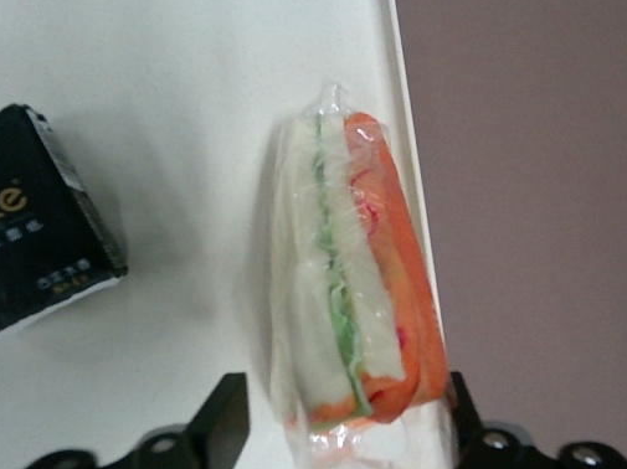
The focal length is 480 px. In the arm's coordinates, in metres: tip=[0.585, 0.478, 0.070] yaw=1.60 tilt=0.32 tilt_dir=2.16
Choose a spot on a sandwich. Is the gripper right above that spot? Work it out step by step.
Sandwich: pixel (348, 299)
Going straight down, the gripper lands at: (346, 388)
Gap right in the picture ≈ -0.002 m
Gap up in the picture ≈ 0.031 m
Picture right, in the arm's axes = (cos(yaw), sin(yaw)) = (cos(1.60), sin(1.60)) = (-0.029, 1.000)
Picture up, in the arm's axes = (-sin(yaw), cos(yaw)) = (-1.000, -0.029)
Move = gap right × picture right + gap up × picture up = -0.002 × (-0.029, 1.000) + 0.031 × (-1.000, -0.029) = (-0.031, -0.003) m
New position = tip + move = (0.585, 0.478) + (-0.031, -0.003) = (0.554, 0.475) m
Length of the move = √((-0.031)² + (-0.003)²) = 0.031 m
Lined up (within 0.02 m)? 0.031 ≥ 0.02, so no
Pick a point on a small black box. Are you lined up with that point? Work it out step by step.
Small black box: pixel (30, 225)
Going straight down, the gripper lands at: (346, 388)
Gap right in the picture ≈ -0.107 m
Gap up in the picture ≈ 0.056 m
Picture right, in the arm's axes = (cos(yaw), sin(yaw)) = (cos(1.60), sin(1.60)) = (-0.029, 1.000)
Picture up, in the arm's axes = (-sin(yaw), cos(yaw)) = (-1.000, -0.029)
Move = gap right × picture right + gap up × picture up = -0.107 × (-0.029, 1.000) + 0.056 × (-1.000, -0.029) = (-0.053, -0.109) m
New position = tip + move = (0.585, 0.478) + (-0.053, -0.109) = (0.532, 0.369) m
Length of the move = √((-0.053)² + (-0.109)²) = 0.121 m
Lined up (within 0.02 m)? 0.121 ≥ 0.02, so no
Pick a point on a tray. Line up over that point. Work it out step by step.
Tray: pixel (162, 63)
Going straight down, the gripper lands at: (346, 388)
Gap right in the picture ≈ -0.068 m
Gap up in the picture ≈ 0.131 m
Picture right, in the arm's axes = (cos(yaw), sin(yaw)) = (cos(1.60), sin(1.60)) = (-0.029, 1.000)
Picture up, in the arm's axes = (-sin(yaw), cos(yaw)) = (-1.000, -0.029)
Move = gap right × picture right + gap up × picture up = -0.068 × (-0.029, 1.000) + 0.131 × (-1.000, -0.029) = (-0.129, -0.072) m
New position = tip + move = (0.585, 0.478) + (-0.129, -0.072) = (0.456, 0.406) m
Length of the move = √((-0.129)² + (-0.072)²) = 0.148 m
Lined up to begin with (within 0.02 m)? 0.148 ≥ 0.02, so no
